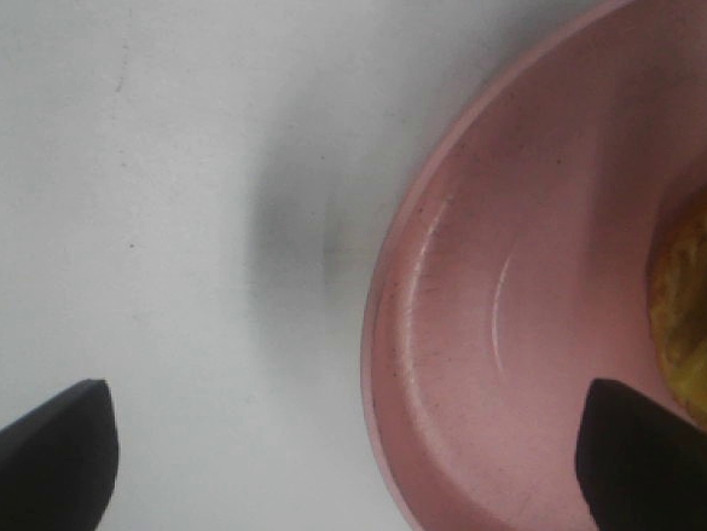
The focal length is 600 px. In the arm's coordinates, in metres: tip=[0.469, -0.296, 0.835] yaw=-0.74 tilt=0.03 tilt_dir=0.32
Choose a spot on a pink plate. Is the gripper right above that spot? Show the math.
Pink plate: at (502, 364)
Where the gripper would land: (336, 284)
Gap right in the picture ≈ 0.053 m
Gap up in the picture ≈ -0.024 m
Picture right, in the arm's axes = (cos(yaw), sin(yaw)) = (cos(-0.74), sin(-0.74)) = (0.738, -0.674)
Picture up, in the arm's axes = (-sin(yaw), cos(yaw)) = (0.674, 0.738)
Move = gap right × picture right + gap up × picture up = 0.053 × (0.738, -0.674) + (-0.024) × (0.674, 0.738) = (0.023, -0.053) m
Goal = tip + move = (0.469, -0.296) + (0.023, -0.053) = (0.492, -0.349) m
Distance to move = √(0.023² + (-0.053)²) = 0.058 m
Lined up (within 0.02 m)? 0.058 ≥ 0.02, so no
